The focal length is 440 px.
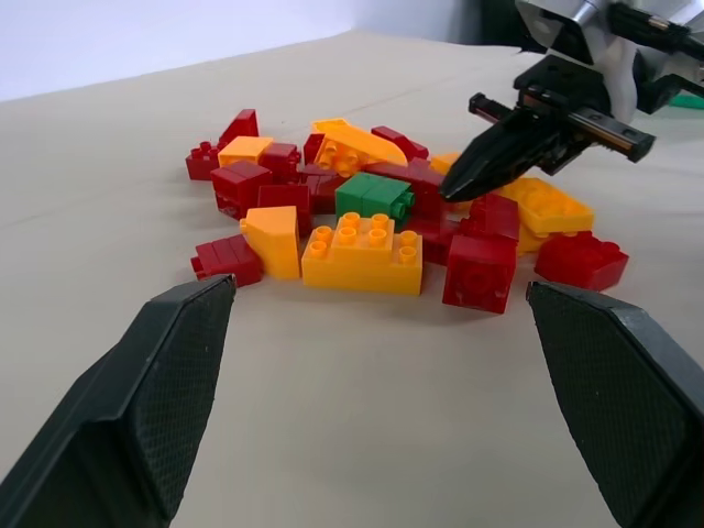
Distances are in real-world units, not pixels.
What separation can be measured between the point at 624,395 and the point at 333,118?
43.8 centimetres

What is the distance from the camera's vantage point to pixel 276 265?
233mm

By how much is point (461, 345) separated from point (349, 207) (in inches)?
4.11

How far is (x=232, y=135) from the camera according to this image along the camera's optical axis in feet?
1.153

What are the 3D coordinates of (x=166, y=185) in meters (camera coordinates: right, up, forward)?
(-0.144, 0.063, 0.336)

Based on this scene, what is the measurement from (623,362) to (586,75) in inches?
8.73

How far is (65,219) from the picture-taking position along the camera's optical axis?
0.294 metres

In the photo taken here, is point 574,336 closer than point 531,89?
Yes

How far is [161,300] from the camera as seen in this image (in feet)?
0.250

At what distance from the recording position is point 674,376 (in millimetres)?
61

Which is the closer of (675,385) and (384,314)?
(675,385)

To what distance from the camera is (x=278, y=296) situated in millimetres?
228

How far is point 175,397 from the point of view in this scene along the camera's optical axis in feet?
0.224

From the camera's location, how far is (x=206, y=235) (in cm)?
27.5

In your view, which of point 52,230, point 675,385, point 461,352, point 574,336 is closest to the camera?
point 675,385

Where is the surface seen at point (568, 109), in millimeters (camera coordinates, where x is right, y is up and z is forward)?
(116, 84, 229)

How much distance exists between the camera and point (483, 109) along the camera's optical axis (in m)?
0.285

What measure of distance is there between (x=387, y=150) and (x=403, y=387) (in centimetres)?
17.5

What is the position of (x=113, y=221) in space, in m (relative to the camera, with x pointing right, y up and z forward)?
(-0.161, 0.030, 0.291)

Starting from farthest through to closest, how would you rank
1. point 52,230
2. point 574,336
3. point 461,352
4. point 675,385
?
point 52,230 > point 461,352 > point 574,336 > point 675,385

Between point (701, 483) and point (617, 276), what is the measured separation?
0.649ft

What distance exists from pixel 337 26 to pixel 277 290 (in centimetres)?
77.1

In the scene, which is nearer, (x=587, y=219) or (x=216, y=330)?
(x=216, y=330)
